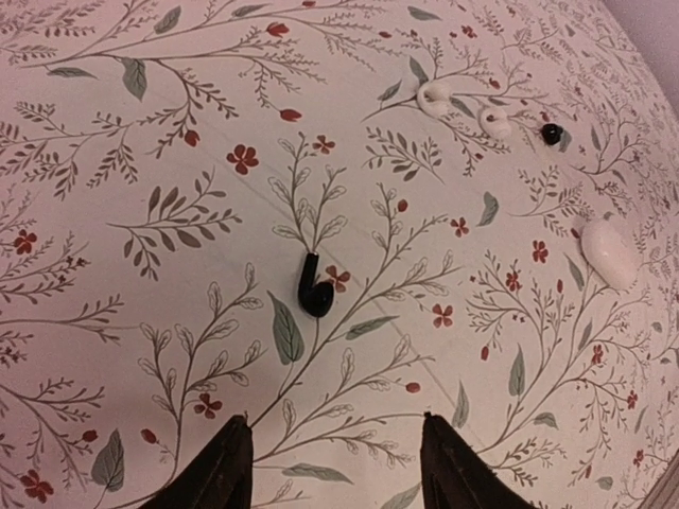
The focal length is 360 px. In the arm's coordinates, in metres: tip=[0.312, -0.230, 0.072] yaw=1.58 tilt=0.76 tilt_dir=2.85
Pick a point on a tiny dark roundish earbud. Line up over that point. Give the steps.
Tiny dark roundish earbud: at (314, 297)
Spot straight below the gripper: (297, 399)
Offset right in the image ≈ 0.005 m
Offset up in the image ≈ 0.047 m
Image right, in the arm's axes = (cos(yaw), sin(yaw)) = (cos(1.58), sin(1.58)) = (-0.009, 1.000)
Image up, in the arm's axes = (-sin(yaw), cos(yaw)) = (-1.000, -0.009)
Move = offset right * image right + offset up * image up = 0.005 * (-0.009, 1.000) + 0.047 * (-1.000, -0.009) = (-0.047, 0.005) m
Goal = tip + move = (0.312, -0.230) + (-0.047, 0.005) = (0.265, -0.225) m
Length of the move = sqrt((-0.047)^2 + 0.005^2) = 0.047 m
Already lined up (within 0.02 m)? 0.047 >= 0.02, so no
